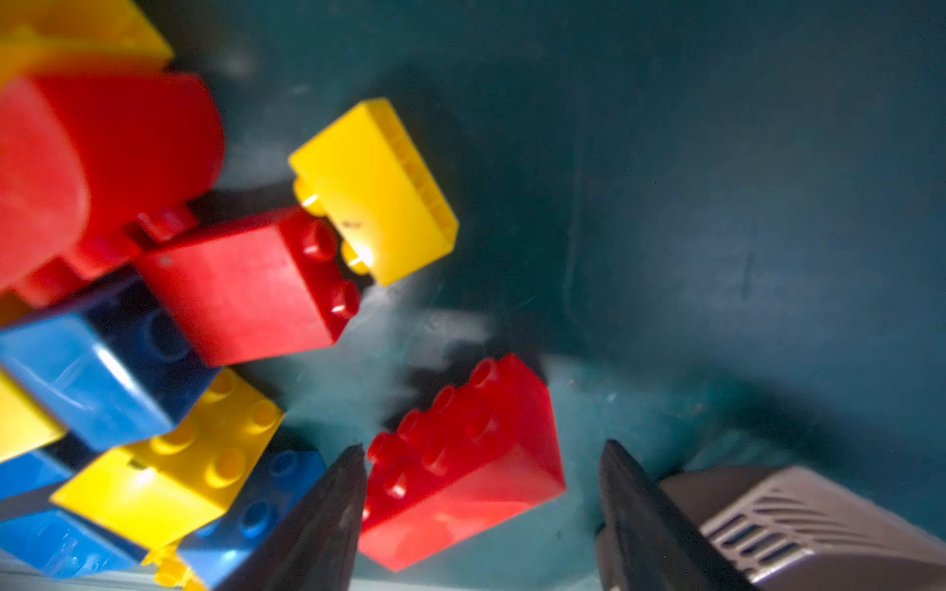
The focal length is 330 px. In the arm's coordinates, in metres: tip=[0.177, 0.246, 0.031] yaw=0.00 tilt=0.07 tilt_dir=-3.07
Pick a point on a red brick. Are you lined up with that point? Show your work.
Red brick: at (464, 464)
Where the gripper would land: (470, 466)
Error right in the image ~ -0.001 m
Error up in the image ~ 0.009 m
Image right, in the arm's axes = (cos(yaw), sin(yaw)) = (cos(0.00), sin(0.00)) = (1.000, 0.000)
Image up, in the arm's axes = (-sin(yaw), cos(yaw)) = (0.000, 1.000)
Move = error right * image right + error up * image up = -0.001 * (1.000, 0.000) + 0.009 * (0.000, 1.000) = (-0.001, 0.009) m
Target = tip + move = (0.177, 0.246) + (-0.001, 0.009) = (0.176, 0.255) m
Length of the move = sqrt((-0.001)**2 + 0.009**2) = 0.009 m
Lined up (within 0.02 m)? 0.009 < 0.02, so yes
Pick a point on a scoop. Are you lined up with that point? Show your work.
Scoop: at (799, 523)
Where the gripper would land: (470, 466)
Error right in the image ~ 0.119 m
Error up in the image ~ -0.043 m
Image right, in the arm's axes = (cos(yaw), sin(yaw)) = (cos(0.00), sin(0.00)) = (1.000, 0.000)
Image up, in the arm's axes = (-sin(yaw), cos(yaw)) = (0.000, 1.000)
Move = error right * image right + error up * image up = 0.119 * (1.000, 0.000) + (-0.043) * (0.000, 1.000) = (0.119, -0.043) m
Target = tip + move = (0.177, 0.246) + (0.119, -0.043) = (0.296, 0.203) m
Length of the move = sqrt(0.119**2 + (-0.043)**2) = 0.127 m
Lined up (within 0.02 m)? 0.127 >= 0.02, so no
